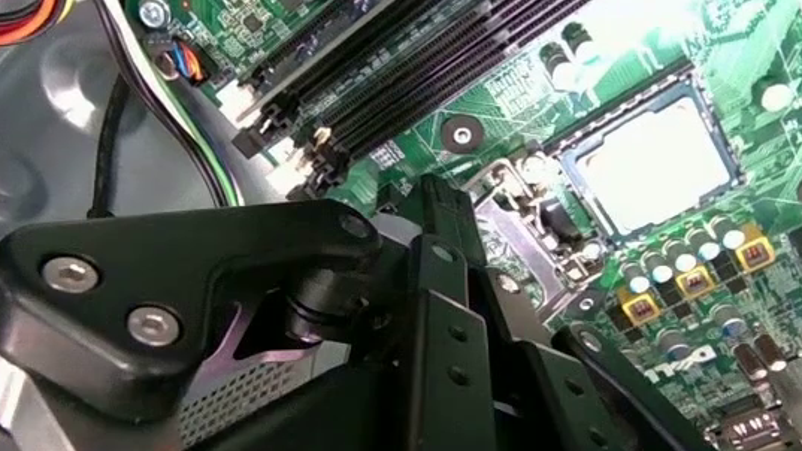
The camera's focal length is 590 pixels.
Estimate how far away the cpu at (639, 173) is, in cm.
15.2
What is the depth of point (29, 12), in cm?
12.5
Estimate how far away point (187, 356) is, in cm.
7.1
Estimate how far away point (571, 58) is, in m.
0.15
